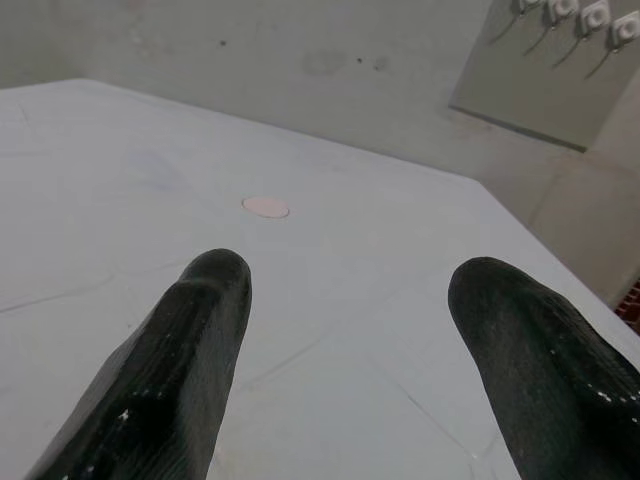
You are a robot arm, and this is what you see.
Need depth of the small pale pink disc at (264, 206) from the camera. 42.5 centimeters.
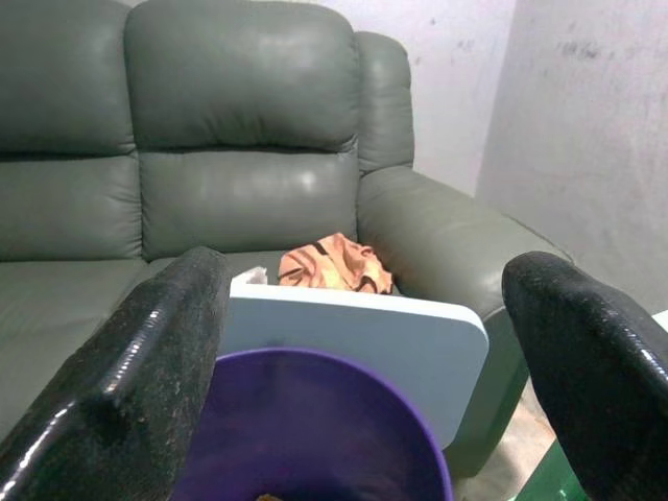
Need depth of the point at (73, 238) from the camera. 95.6 centimeters.
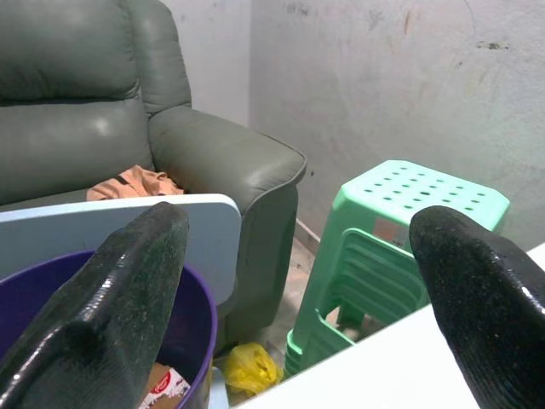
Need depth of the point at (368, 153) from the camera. 105.1 centimeters.
